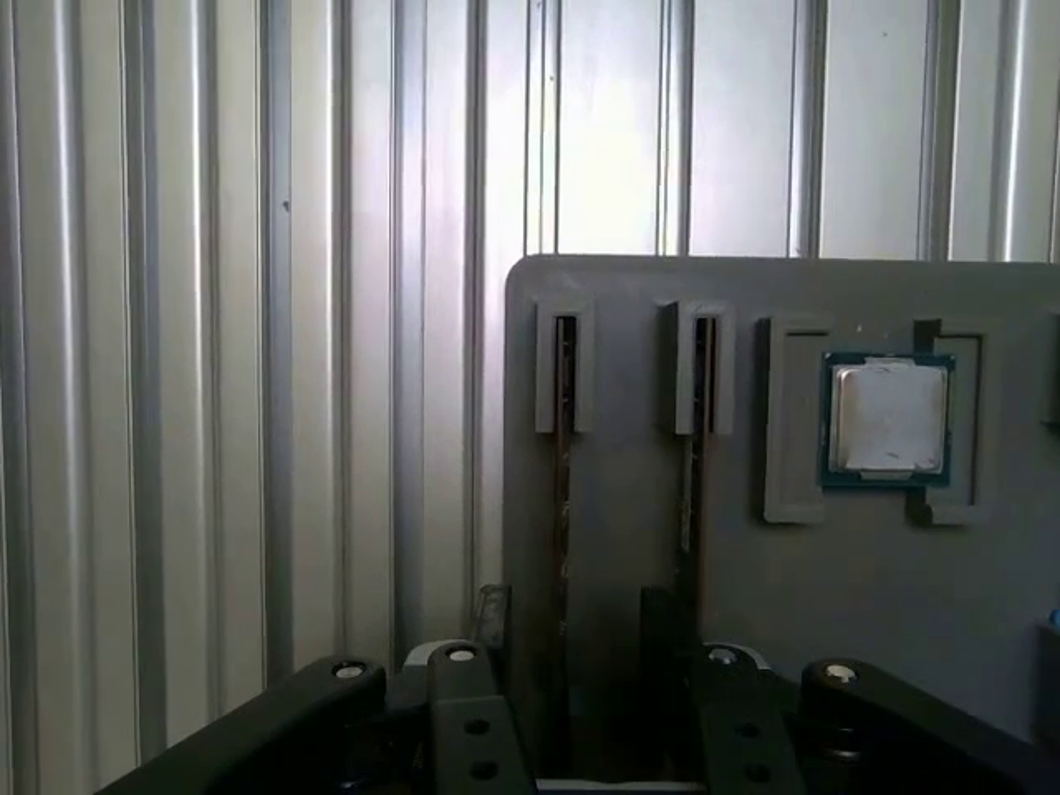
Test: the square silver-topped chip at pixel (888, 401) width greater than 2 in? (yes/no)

No.

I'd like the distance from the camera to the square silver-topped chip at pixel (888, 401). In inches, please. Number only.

7

